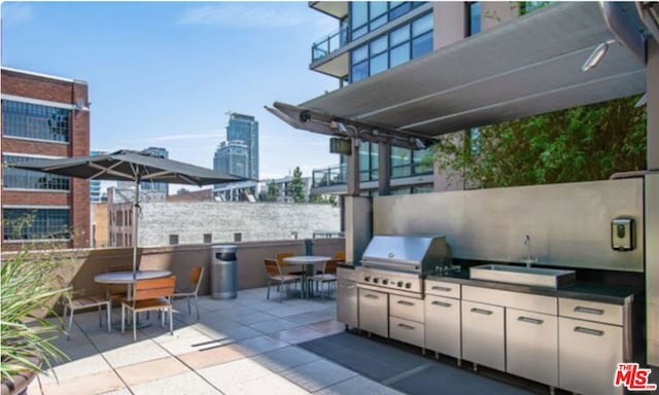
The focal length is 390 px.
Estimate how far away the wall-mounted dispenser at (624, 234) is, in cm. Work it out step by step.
Edges: (623, 217), (623, 251)
Physical size ≈ 29.6 cm
Size in the image = 251 - 217 = 34 px
Distance = focal length × physical size / size in the image = 390 × 29.6 / 34 = 339.5 cm
